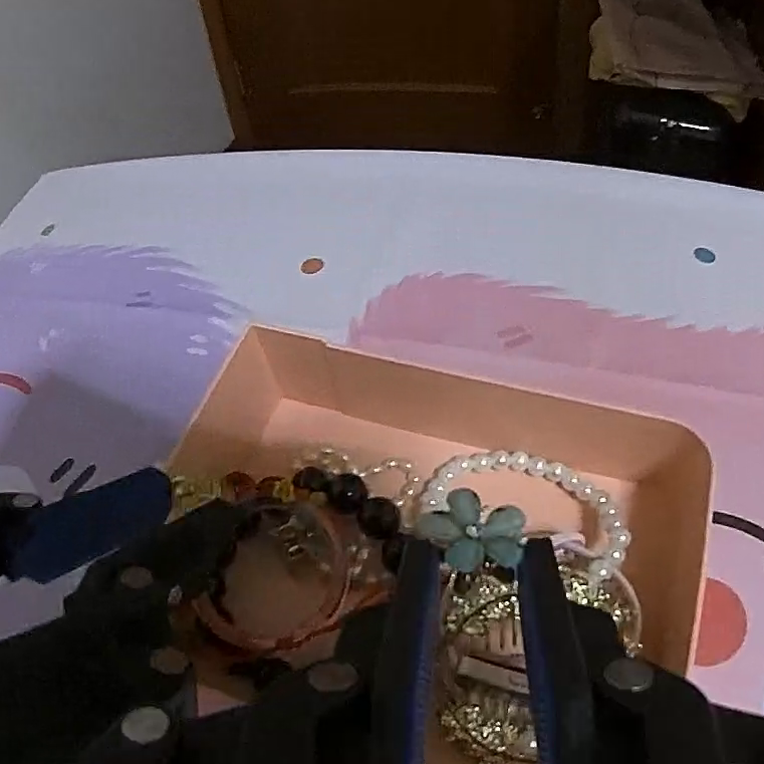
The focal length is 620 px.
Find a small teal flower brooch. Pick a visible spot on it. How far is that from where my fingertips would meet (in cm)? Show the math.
Where the fingertips would meet: pixel (480, 565), depth ≈ 12.9 cm
Small teal flower brooch: pixel (471, 540), depth ≈ 11.8 cm
Forward = object depth - fingertip depth = 11.8 - 12.9 = -1.1 cm
Right of the fingertips ≈ -0.2 cm
Down from the fingertips ≈ -0.8 cm
Straight-line distance = √(forward² + right² + down²) = √((-1.1)² + (-0.2)² + (-0.8)²) = 1.4 cm
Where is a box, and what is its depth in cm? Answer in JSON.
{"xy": [281, 396], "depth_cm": 25.7}
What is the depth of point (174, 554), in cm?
13.1
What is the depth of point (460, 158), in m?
0.368
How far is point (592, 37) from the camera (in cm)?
106.9
